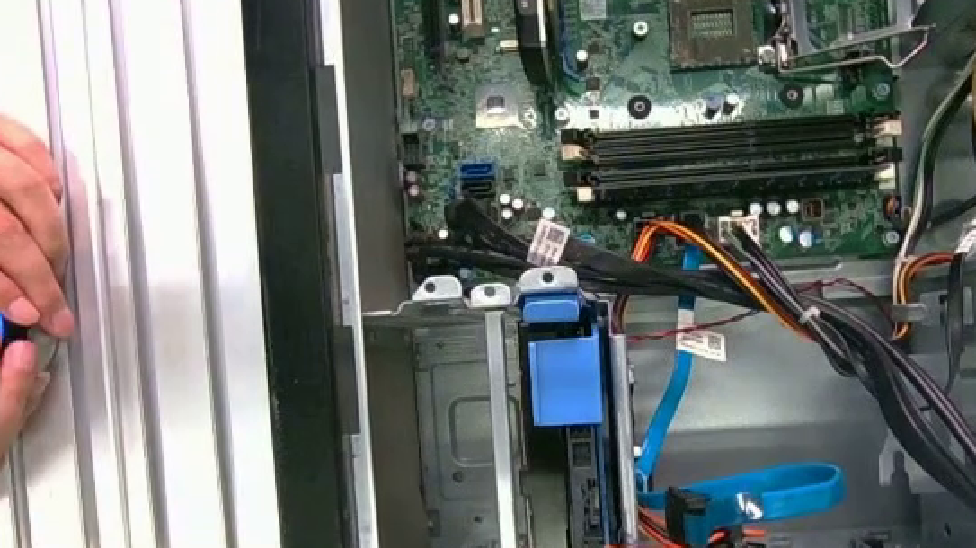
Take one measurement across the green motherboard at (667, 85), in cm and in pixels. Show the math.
Real size ≈ 24.4 cm
Edge pixels: (398, 85), (894, 85)
Size in the image = 894 - 398 = 496 px
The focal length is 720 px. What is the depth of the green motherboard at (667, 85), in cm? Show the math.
Distance = focal length × real size / size in the image = 720 × 24.4 / 496 = 35.4 cm
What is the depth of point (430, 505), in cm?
37.4
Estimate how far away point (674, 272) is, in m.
0.302
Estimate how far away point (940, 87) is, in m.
0.355
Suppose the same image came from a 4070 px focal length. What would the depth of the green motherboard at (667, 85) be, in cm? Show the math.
Distance = focal length × real size / size in the image = 4070 × 24.4 / 496 = 200.2 cm
